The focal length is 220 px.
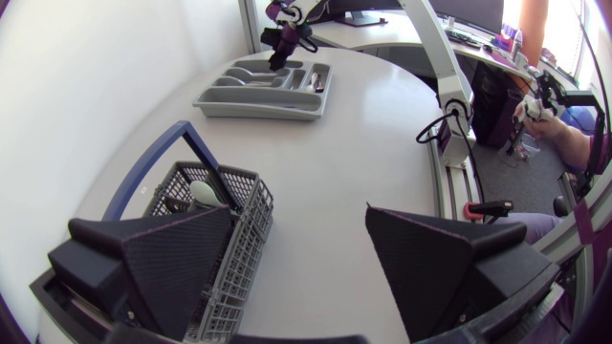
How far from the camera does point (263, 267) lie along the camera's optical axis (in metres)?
0.298

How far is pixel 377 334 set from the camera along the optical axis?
206mm

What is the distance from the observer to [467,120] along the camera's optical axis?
0.291 metres

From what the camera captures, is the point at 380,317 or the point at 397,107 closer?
the point at 380,317

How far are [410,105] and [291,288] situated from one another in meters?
0.530

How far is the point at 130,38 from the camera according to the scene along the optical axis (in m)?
0.497

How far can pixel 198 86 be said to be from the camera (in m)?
0.745

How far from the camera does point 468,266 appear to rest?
3.8 centimetres

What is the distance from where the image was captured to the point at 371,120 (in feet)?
1.645

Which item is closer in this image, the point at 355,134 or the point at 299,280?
the point at 299,280

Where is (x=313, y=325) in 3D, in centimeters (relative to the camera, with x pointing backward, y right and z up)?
(-23.1, 2.2, -23.2)

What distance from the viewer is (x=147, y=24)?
54.3 cm

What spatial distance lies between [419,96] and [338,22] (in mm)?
947

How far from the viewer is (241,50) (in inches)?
46.52

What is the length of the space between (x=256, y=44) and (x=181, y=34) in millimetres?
351

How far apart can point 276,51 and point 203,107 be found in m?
0.256

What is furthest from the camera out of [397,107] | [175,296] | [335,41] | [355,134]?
[335,41]

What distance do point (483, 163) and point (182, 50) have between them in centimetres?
202.2

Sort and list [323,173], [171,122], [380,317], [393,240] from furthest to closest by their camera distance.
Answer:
[171,122], [323,173], [380,317], [393,240]

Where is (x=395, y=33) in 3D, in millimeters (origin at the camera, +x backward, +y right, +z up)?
(-1019, 569, 707)

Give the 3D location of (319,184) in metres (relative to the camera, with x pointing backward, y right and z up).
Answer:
(-0.393, 0.042, -0.053)

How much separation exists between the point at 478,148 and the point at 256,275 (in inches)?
72.15

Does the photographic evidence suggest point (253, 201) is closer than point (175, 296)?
No
